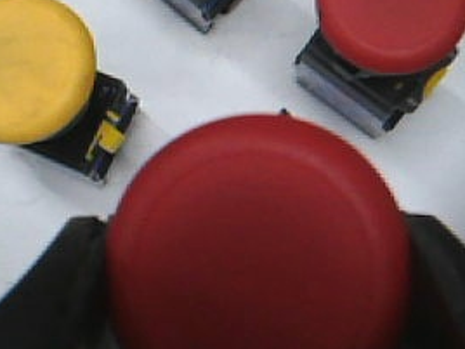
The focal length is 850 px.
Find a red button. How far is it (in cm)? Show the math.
Pixel: (257, 243)
Endpoints: (110, 276), (408, 276)
Size in the image = 408 − 110 = 298 px
Physical size ≈ 3.8 cm
Distance = focal length × physical size / size in the image = 850 × 3.8 / 298 = 10.8 cm
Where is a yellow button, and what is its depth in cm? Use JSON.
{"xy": [19, 70], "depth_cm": 20.7}
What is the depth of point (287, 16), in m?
0.289
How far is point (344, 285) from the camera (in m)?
0.105
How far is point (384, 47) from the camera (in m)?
0.206
